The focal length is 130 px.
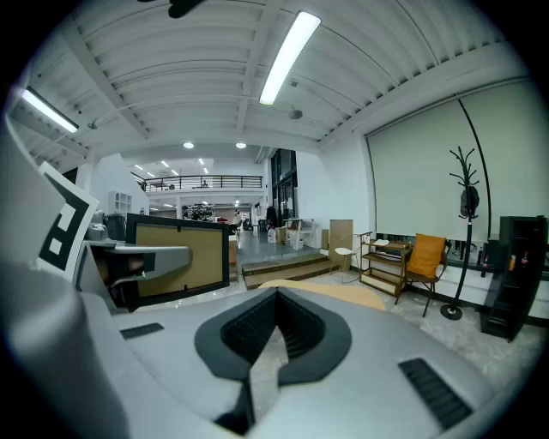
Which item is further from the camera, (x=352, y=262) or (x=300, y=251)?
(x=300, y=251)

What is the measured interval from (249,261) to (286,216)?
140.96 inches

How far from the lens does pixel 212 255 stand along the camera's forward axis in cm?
19.9

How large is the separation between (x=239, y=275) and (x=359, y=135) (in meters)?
3.541

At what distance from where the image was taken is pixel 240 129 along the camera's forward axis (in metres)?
2.016

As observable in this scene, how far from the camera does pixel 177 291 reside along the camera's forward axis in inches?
5.78

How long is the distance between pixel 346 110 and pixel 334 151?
3.118ft

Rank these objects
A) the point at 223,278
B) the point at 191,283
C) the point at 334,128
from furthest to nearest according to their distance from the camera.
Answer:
the point at 334,128 > the point at 223,278 > the point at 191,283

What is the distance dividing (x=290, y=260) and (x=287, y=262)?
0.503 ft

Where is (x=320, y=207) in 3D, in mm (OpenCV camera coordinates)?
(1118, -391, 3209)

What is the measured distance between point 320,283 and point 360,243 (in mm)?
918

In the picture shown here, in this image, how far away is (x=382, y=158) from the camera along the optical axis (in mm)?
1758

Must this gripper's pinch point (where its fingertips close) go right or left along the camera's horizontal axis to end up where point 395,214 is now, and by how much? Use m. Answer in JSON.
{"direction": "right", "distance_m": 1.916}

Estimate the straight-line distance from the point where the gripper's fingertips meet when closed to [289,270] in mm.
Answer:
2389

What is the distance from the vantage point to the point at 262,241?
4.442 metres

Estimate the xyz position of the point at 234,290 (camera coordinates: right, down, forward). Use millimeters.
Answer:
(-657, 1048, 1843)

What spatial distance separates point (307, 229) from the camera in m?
3.333

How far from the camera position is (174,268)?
0.425ft

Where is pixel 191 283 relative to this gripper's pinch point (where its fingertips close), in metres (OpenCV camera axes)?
(-0.122, 0.038, 0.059)

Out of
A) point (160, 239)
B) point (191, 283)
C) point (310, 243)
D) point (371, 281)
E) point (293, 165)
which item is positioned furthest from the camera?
point (293, 165)

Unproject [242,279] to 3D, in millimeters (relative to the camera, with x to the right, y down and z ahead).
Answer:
(-615, 1018, 2175)

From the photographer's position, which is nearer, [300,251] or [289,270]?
[289,270]

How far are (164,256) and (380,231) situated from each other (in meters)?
2.665

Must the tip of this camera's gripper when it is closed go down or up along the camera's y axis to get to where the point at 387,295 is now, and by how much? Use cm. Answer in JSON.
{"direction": "down", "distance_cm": 96.6}

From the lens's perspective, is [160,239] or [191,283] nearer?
[160,239]

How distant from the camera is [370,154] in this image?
1.970 m

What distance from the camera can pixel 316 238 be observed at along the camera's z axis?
3.133 meters
